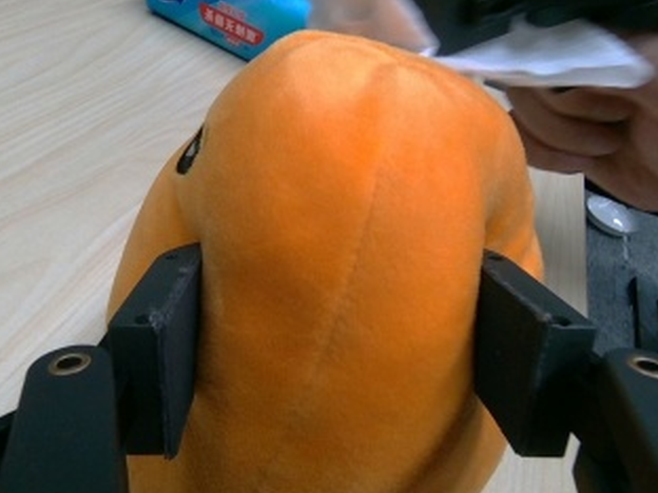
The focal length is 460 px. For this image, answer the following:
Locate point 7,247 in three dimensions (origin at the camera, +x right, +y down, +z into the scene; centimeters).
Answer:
(-13.8, 0.0, 18.3)

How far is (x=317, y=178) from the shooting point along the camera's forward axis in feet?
0.248

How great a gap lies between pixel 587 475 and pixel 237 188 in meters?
0.069

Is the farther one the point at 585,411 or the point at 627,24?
the point at 627,24

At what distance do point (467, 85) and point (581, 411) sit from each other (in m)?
0.063

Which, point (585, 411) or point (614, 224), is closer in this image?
point (585, 411)

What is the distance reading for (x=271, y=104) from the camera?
0.078 meters

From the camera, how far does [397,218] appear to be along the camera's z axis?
0.076 metres

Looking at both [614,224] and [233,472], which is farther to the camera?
[614,224]

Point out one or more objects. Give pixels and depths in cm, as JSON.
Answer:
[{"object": "wipe", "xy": [557, 57], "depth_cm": 13.0}, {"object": "orange plush toy", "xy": [346, 255], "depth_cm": 7.6}]

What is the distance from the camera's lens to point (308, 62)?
8.1 centimetres

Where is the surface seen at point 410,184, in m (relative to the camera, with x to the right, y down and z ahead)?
(0.013, -0.010, 0.077)

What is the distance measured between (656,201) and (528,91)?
8.3cm

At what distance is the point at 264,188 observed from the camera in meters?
0.076

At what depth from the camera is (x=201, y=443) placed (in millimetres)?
83

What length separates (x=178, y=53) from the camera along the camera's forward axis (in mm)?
333

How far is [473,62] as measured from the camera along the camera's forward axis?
0.128m

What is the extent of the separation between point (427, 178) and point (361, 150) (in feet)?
0.039
